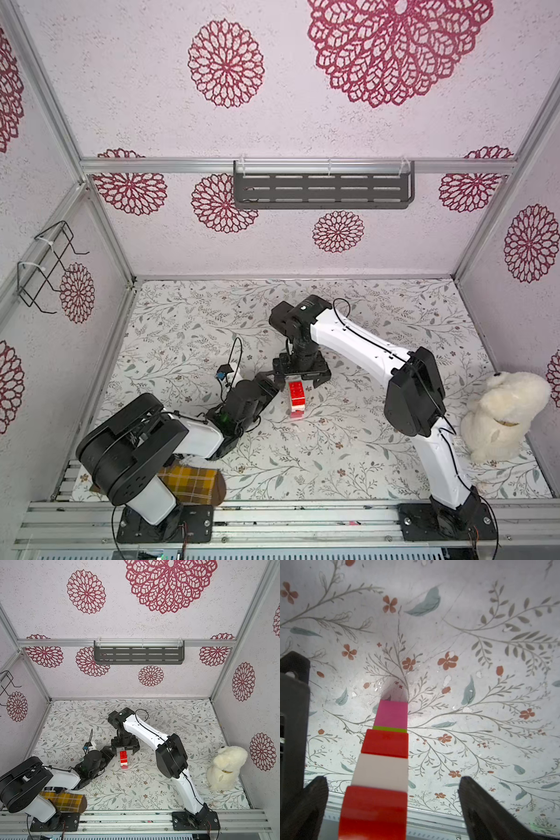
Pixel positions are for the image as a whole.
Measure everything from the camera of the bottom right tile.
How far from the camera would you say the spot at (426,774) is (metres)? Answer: Approx. 0.252 metres.
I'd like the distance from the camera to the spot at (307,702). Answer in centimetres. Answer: Approx. 6.8 centimetres.
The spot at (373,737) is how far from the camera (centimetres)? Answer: Approx. 11.3 centimetres.
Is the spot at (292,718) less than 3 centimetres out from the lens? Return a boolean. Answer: False
